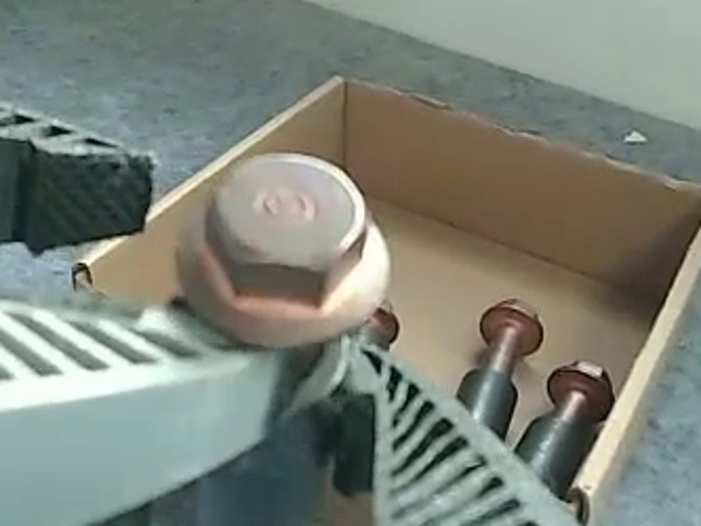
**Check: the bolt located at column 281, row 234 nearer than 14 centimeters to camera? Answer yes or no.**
yes

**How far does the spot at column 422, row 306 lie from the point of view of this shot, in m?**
about 0.345 meters

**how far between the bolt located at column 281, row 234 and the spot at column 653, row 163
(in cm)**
about 38.2 centimeters

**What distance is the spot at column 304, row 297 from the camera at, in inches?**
about 3.6 inches

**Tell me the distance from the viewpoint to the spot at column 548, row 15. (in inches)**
about 18.9 inches

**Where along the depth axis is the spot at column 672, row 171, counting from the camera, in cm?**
about 43.6 centimeters

